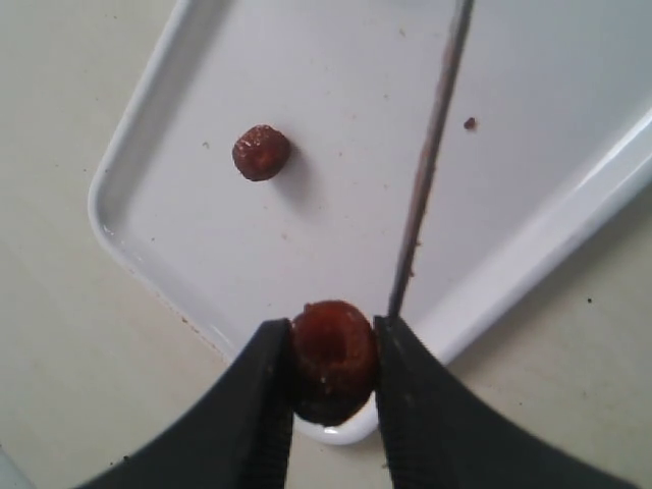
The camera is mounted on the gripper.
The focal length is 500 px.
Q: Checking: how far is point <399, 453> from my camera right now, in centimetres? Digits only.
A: 9.3
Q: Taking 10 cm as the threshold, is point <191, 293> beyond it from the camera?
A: yes
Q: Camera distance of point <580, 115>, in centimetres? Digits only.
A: 18.6
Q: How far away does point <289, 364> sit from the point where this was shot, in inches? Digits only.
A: 4.2
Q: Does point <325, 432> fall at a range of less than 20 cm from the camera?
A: no
